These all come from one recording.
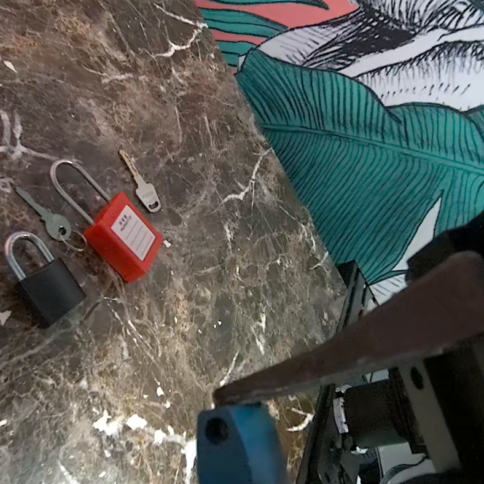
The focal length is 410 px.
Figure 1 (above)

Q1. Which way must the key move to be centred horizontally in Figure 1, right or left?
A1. Right.

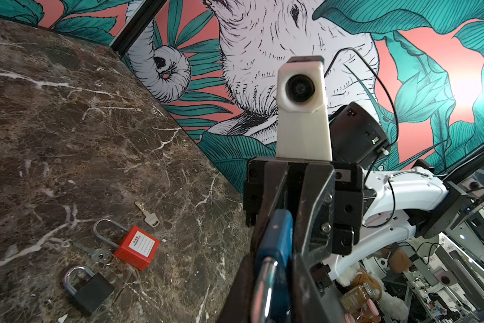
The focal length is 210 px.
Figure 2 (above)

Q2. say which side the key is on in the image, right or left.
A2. Left.

